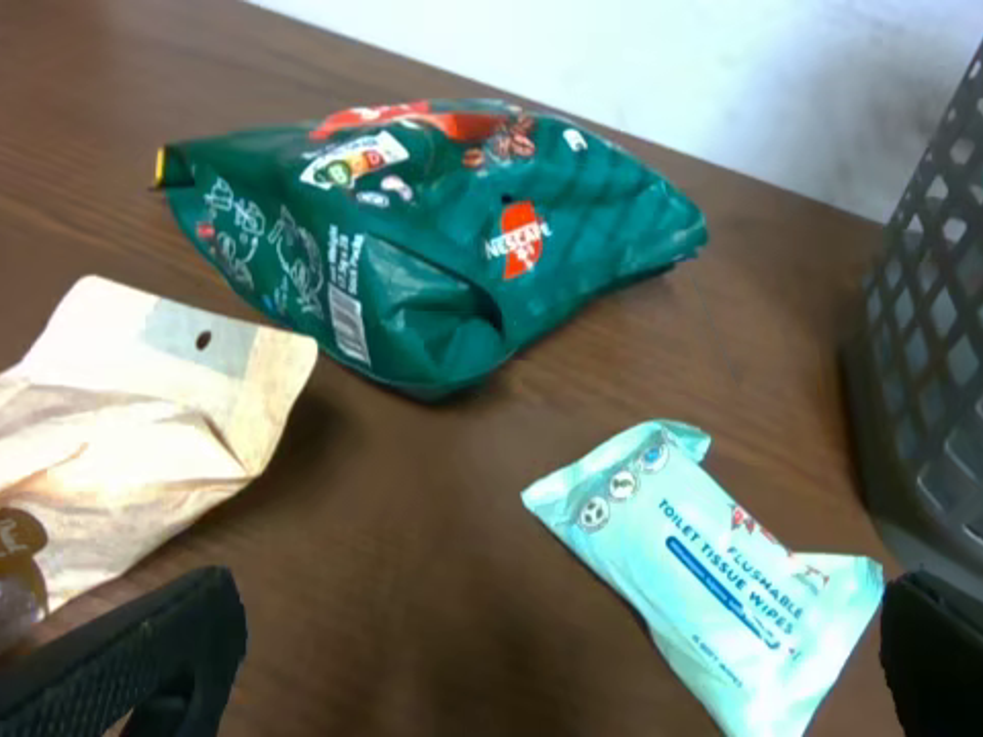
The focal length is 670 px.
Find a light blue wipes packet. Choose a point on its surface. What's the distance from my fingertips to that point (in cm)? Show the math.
Where the fingertips would meet: pixel (553, 605), depth ≈ 9.5 cm
Light blue wipes packet: pixel (756, 611), depth ≈ 22.0 cm
Forward = object depth - fingertip depth = 22.0 - 9.5 = 12.5 cm
Right of the fingertips ≈ 6.6 cm
Down from the fingertips ≈ 4.6 cm
Total distance = √(forward² + right² + down²) = √(12.5² + 6.6² + 4.6²) = 14.9 cm
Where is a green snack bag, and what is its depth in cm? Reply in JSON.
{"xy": [420, 226], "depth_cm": 27.6}
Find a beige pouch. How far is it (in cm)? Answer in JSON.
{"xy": [78, 453], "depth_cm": 19.2}
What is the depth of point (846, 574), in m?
0.228
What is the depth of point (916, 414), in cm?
29.1
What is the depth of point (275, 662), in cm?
21.1
